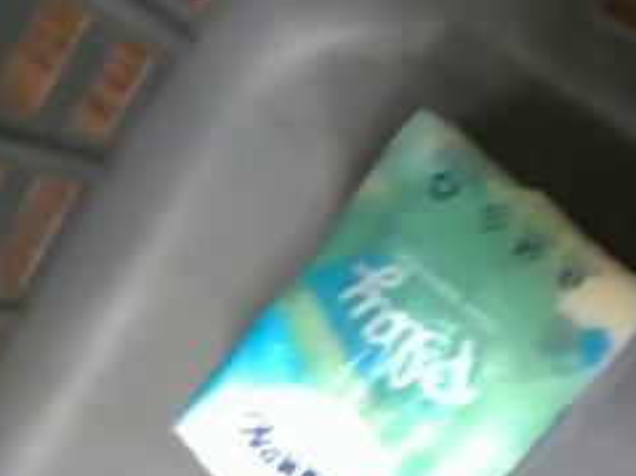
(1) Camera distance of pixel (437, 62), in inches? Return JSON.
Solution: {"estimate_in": 6.8}
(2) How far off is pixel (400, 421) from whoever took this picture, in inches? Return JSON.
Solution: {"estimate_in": 5.7}
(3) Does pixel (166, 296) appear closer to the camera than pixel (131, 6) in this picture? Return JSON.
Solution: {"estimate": false}
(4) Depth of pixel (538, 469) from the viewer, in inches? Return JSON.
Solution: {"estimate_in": 6.6}
